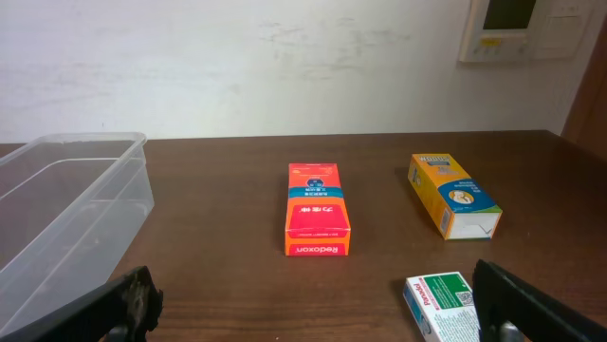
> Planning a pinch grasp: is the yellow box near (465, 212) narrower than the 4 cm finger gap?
no
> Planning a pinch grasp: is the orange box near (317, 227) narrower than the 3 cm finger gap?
no
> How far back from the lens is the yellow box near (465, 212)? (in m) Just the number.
0.337
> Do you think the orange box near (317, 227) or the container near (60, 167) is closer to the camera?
orange box
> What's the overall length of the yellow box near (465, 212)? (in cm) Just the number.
14.4
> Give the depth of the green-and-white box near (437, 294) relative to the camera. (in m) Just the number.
0.263
